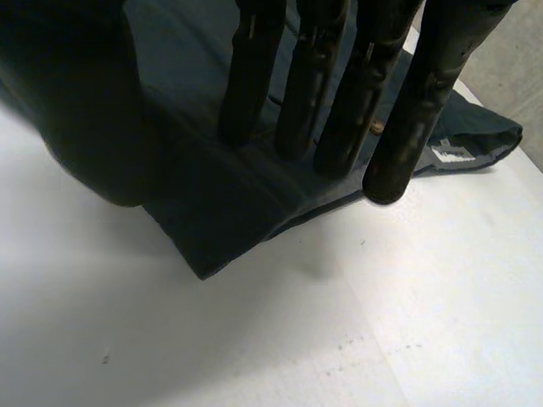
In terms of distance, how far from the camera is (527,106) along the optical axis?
1.965 ft

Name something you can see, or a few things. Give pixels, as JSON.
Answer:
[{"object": "cloth", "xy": [227, 217]}]

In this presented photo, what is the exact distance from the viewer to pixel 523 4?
60.6cm

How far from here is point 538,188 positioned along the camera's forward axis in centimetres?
52.5

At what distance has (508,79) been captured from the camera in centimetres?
62.0

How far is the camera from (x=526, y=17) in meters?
0.602

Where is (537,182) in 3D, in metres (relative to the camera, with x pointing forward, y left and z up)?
(0.536, -0.365, 0.028)

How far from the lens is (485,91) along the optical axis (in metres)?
0.645

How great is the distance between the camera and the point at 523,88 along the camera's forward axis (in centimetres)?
60.3

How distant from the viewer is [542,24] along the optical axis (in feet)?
1.927
